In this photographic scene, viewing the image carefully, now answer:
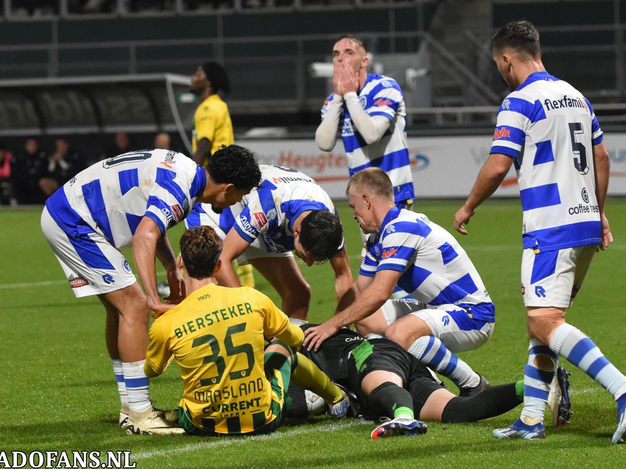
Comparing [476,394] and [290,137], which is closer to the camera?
[476,394]

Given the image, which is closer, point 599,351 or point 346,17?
point 599,351

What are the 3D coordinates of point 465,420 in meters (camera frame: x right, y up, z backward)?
(0.81, -0.99, -8.74)

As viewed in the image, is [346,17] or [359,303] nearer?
[359,303]

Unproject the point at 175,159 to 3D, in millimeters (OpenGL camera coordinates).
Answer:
(-773, 420, -9186)

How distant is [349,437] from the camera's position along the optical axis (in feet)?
27.5

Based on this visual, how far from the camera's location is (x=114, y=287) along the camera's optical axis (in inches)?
357

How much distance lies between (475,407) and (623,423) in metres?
1.25

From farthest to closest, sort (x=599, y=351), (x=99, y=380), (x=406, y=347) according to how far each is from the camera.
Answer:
(x=99, y=380) > (x=406, y=347) > (x=599, y=351)

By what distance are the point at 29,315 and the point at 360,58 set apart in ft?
16.8

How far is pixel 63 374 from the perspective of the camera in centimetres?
1181

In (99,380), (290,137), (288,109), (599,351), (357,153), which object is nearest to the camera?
(599,351)

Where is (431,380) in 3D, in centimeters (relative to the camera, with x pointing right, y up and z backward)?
(68, -83, -932)

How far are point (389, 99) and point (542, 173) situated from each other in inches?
204

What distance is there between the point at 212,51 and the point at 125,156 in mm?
43332

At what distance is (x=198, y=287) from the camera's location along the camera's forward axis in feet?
35.8

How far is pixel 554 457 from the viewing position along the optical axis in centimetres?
741

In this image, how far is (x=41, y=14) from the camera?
59.1m

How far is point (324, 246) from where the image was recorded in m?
9.64

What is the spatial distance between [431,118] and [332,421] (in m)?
37.7

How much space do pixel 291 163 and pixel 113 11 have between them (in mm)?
19917

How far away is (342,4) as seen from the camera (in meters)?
55.7

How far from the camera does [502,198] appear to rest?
42.0 m
